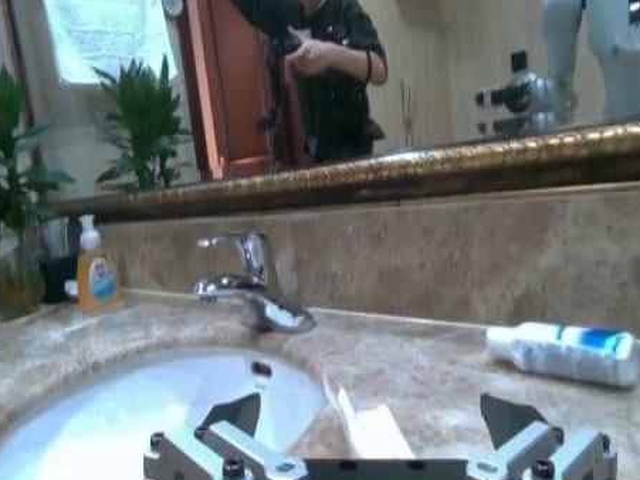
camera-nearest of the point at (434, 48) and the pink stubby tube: Not in frame.
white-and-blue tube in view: Yes.
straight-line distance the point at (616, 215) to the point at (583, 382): 146 millimeters.
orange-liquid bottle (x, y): (98, 271)
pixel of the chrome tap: (250, 298)
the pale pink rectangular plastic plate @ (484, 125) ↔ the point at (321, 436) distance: Not in this picture.
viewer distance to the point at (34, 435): 625 millimeters.
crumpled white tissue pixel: (365, 426)
